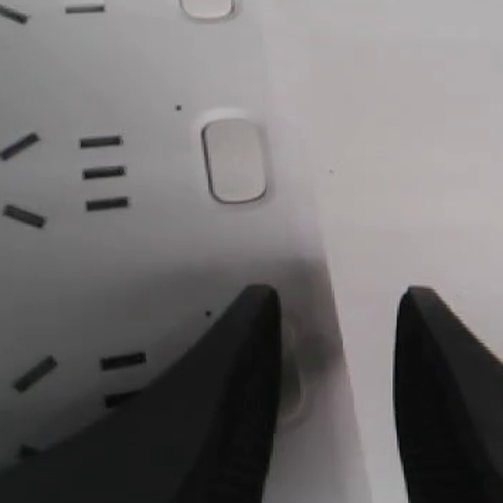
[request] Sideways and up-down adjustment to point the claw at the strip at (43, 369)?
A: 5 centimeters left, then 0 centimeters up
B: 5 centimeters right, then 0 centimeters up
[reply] A
